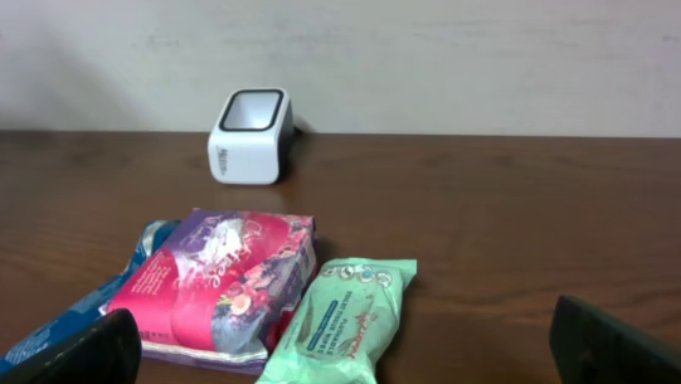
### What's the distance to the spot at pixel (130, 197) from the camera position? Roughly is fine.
approximately 20 in

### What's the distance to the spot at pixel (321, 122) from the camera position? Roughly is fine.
approximately 24 in

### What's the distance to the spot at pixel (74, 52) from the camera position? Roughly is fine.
approximately 25 in

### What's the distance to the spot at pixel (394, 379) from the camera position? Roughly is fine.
approximately 11 in

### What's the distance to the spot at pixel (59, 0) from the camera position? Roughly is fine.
approximately 23 in

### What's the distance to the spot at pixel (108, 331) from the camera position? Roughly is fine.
approximately 3 in

